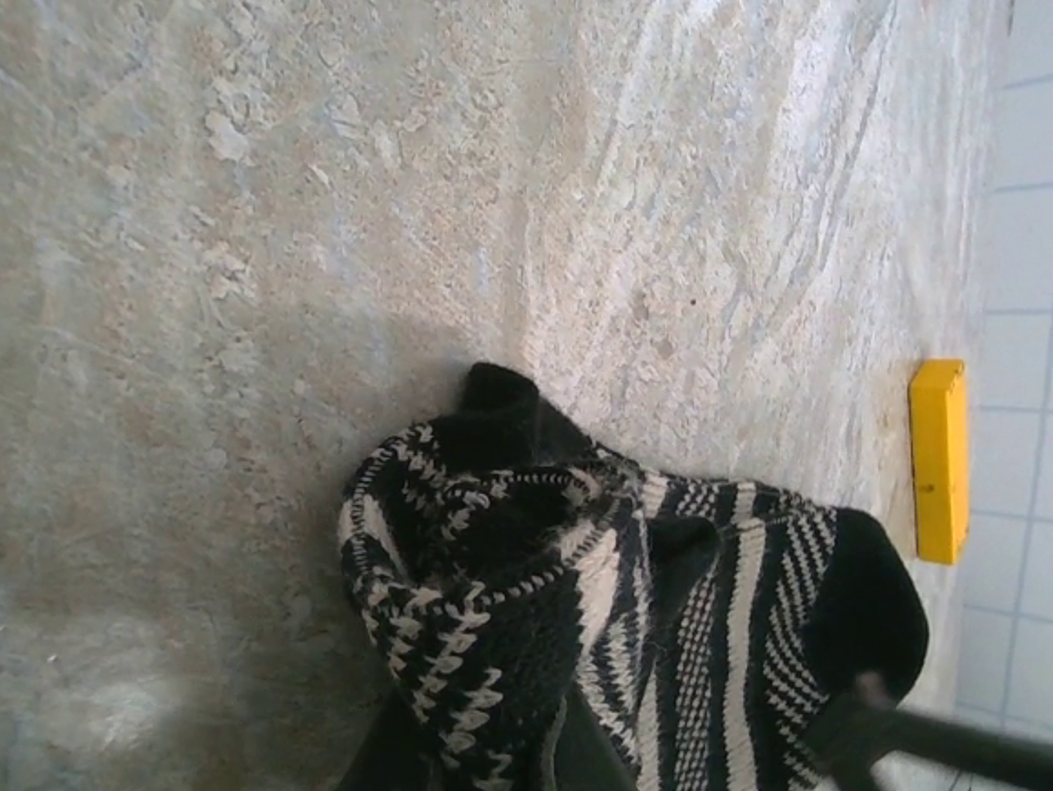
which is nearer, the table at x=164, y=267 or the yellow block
table

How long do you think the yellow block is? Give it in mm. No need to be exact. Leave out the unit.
95

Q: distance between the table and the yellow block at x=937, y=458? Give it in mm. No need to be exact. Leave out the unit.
330

